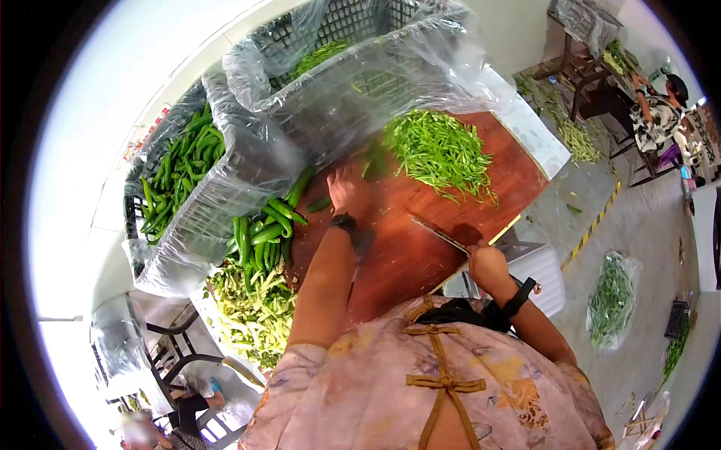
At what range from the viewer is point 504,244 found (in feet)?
3.971

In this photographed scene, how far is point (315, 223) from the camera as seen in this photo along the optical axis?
0.543 metres

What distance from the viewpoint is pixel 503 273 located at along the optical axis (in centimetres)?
37.1

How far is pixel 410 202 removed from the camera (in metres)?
0.536

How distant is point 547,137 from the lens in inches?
20.85

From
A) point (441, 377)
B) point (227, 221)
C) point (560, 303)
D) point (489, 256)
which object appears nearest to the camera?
point (441, 377)

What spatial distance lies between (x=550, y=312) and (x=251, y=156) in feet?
3.531

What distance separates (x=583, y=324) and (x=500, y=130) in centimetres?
166.5

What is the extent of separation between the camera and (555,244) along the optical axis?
1191mm

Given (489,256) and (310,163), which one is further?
(310,163)

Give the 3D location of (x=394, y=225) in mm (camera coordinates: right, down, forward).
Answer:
(30, -28, 521)

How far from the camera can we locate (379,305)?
0.507 metres

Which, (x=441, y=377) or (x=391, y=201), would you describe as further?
(x=391, y=201)

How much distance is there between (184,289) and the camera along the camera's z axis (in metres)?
0.437

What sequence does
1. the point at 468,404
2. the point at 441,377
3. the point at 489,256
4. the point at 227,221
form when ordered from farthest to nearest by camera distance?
the point at 227,221 > the point at 489,256 > the point at 441,377 > the point at 468,404

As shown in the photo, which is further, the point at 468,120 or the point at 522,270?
the point at 522,270

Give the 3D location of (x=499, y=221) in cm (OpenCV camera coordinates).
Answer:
(29.2, -4.2, 51.8)

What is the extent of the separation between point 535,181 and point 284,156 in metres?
0.640

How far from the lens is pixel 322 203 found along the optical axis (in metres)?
0.549

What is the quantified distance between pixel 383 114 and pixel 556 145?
54.5 centimetres

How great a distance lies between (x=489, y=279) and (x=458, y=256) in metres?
0.155

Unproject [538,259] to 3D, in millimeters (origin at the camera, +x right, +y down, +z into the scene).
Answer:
(608, 82, 738)

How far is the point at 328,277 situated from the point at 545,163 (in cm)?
64.9
